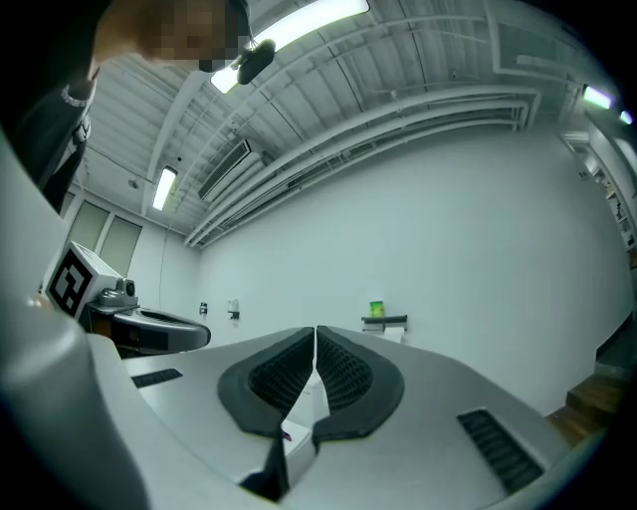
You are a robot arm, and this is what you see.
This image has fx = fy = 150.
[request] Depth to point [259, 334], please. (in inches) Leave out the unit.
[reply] 58.1
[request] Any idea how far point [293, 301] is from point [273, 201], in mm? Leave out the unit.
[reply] 1378
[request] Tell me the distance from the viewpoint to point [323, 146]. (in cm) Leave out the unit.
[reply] 154.2
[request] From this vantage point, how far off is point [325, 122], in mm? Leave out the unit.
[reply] 1302
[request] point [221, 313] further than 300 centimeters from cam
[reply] no
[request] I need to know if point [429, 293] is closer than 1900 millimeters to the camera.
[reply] yes
